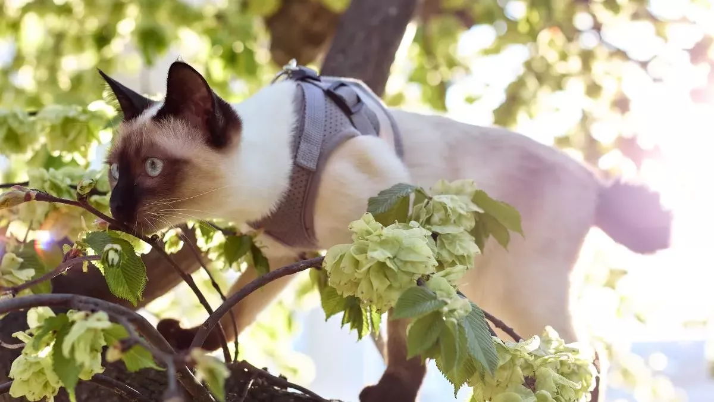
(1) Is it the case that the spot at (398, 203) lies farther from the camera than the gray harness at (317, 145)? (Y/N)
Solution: N
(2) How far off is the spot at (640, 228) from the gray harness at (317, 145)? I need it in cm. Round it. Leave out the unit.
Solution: 27
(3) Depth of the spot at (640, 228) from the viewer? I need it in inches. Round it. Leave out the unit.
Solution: 29
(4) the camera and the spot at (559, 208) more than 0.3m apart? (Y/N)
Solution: Y
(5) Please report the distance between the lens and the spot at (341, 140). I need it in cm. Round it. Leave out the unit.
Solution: 69
